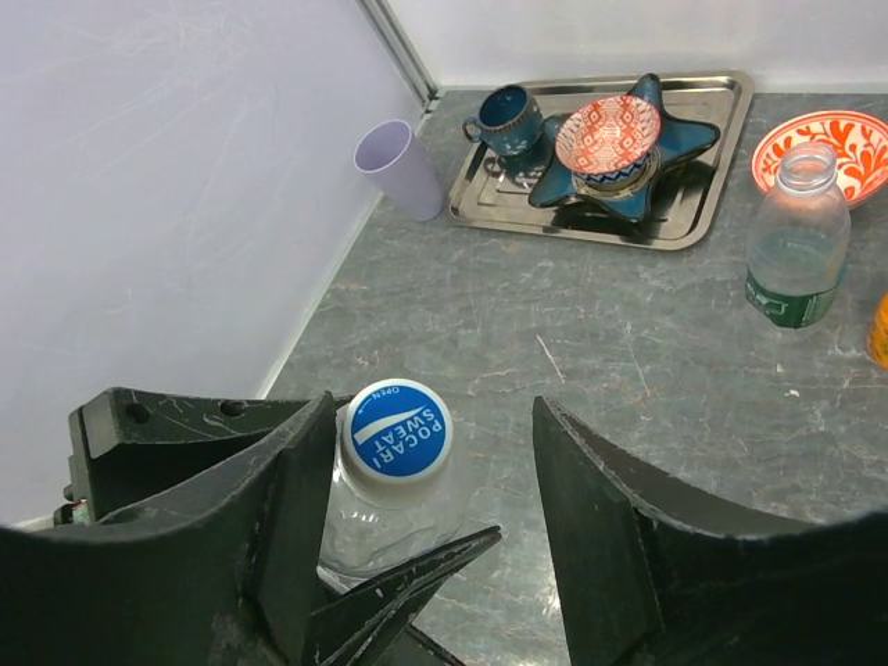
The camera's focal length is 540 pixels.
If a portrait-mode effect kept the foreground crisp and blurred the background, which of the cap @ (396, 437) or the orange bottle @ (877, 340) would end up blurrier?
The orange bottle

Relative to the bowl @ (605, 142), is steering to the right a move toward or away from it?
Toward

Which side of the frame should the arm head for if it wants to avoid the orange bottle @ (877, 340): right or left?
Left

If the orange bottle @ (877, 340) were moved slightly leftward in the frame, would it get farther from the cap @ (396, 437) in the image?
No

